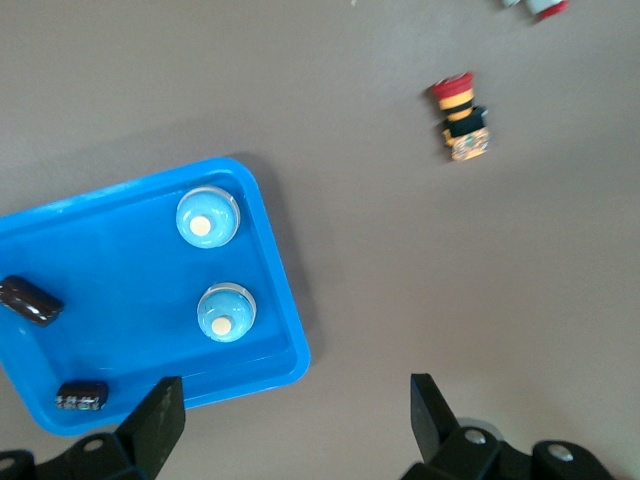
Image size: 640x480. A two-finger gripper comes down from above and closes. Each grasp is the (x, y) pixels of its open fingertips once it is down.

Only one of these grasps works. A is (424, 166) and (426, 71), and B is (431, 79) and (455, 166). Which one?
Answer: B

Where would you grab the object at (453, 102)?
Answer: [[430, 127], [489, 105]]

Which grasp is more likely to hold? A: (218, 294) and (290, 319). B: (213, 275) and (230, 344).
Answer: B

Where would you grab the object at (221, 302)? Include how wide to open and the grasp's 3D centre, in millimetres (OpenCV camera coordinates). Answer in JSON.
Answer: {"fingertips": [[191, 295], [263, 323]], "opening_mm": 84, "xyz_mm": [-104, 75, 425]}

